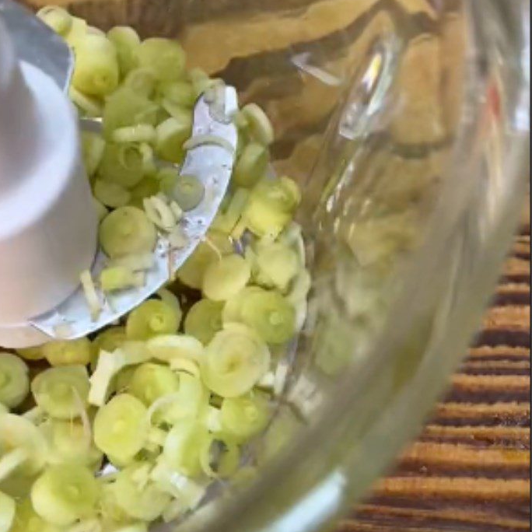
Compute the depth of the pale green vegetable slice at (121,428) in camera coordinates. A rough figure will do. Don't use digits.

Forty-one centimetres

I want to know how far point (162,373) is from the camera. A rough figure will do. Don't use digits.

Forty-one centimetres

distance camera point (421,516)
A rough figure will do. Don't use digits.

Forty-four centimetres

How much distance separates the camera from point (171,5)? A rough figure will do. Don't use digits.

Forty-seven centimetres

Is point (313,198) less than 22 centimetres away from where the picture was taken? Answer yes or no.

No

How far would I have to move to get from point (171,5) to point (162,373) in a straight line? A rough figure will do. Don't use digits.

Eleven centimetres

